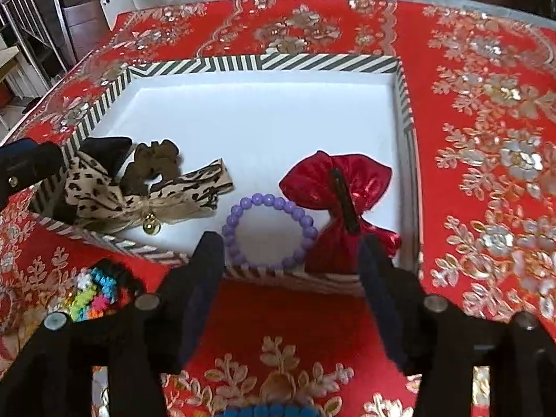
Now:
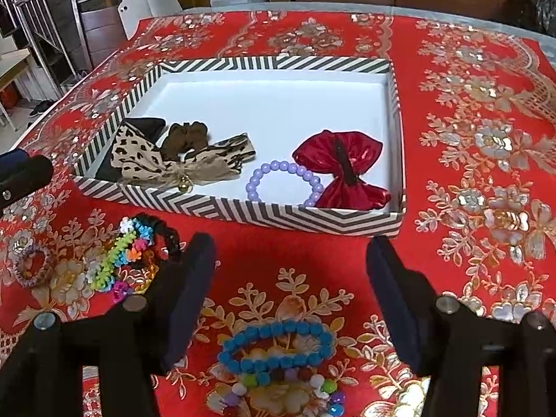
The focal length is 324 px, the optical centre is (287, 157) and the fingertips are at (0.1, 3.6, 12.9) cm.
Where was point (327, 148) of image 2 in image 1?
[322, 178]
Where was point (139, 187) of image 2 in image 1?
[95, 233]
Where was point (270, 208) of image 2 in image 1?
[247, 271]
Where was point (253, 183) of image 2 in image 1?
[230, 223]
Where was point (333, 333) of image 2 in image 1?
out of view
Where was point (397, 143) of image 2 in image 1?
[409, 166]
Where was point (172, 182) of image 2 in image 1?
[136, 221]
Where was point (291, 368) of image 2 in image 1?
out of view
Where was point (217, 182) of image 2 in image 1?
[188, 220]
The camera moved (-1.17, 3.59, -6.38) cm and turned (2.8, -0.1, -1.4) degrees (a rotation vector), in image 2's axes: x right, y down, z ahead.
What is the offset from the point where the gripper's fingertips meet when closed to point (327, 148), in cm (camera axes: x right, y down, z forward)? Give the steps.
In image 1: (322, 178)
Lens distortion: small
Corrected for the turn = (322, 178) rotated by (-2.8, 0.1, 1.4) degrees = (322, 195)
Shift in y = 195 - 148 = 47 px
Pixels from centre = 195 - 157 = 38 px
Depth = (focal length * move down - pixels from centre * move ahead) / shift = (324 * 3.59 - 38 * (-6.38)) / 47 = (1163.16 - (-242.44)) / 47 = 1405.6 / 47 = 29.9 cm
Right of the camera = (x - centre x) * depth / focal length = (327 - 287) * 29.9 / 324 = 3.7 cm
Down from the camera = (y - centre y) * depth / focal length = (148 - 157) * 29.9 / 324 = -0.8 cm
From the fingertips = (right, down, depth) - fingertips = (3.7, -0.8, 29.9) - (0.1, 3.6, 12.9) = (3.6, -4.4, 17.0) cm
Between the fingers? no
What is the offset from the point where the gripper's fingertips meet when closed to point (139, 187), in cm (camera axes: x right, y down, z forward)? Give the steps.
In image 1: (95, 233)
Lens distortion: too large to triangulate
Depth ≈ 26.5 cm
Right of the camera ≈ -13.2 cm
Down from the camera ≈ 2.7 cm
From the fingertips = (right, down, depth) - fingertips = (-13.2, 2.7, 26.5) - (0.1, 3.6, 12.9) = (-13.3, -0.9, 13.6) cm
Between the fingers? no
